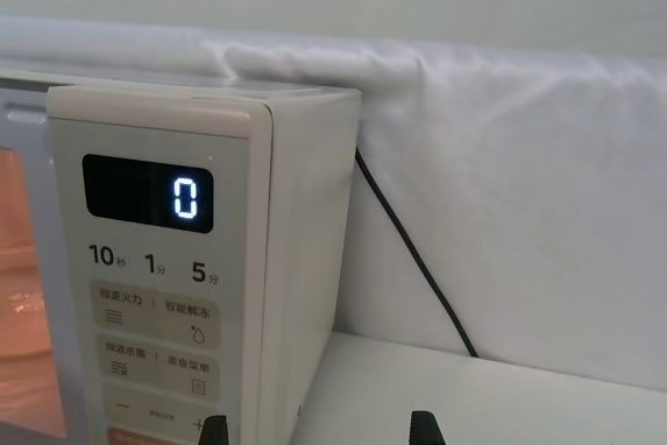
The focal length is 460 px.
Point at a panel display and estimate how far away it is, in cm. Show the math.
Location: (141, 191)
Endpoints: (143, 223), (152, 162)
Span in the image = sqrt((152 - 143)^2 + (223 - 162)^2) = 62 px
Physical span ≈ 2.4 cm
Depth = focal length * physical span / span in the image = 460 * 2.4 / 62 = 17.8 cm
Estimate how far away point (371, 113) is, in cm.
41.9
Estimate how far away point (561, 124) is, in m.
0.382
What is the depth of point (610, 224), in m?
0.402
